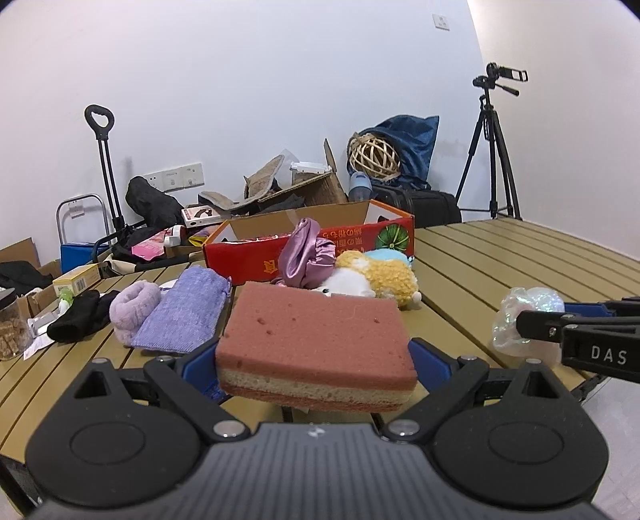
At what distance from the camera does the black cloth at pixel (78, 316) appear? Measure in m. 0.315
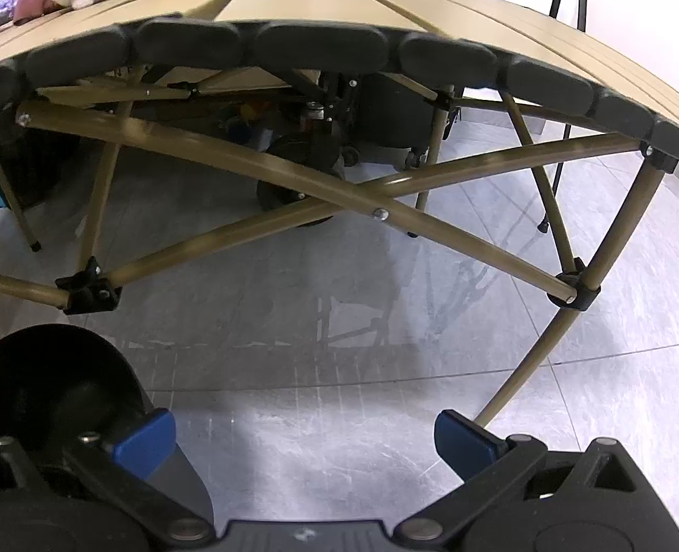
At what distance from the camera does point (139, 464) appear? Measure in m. 0.088
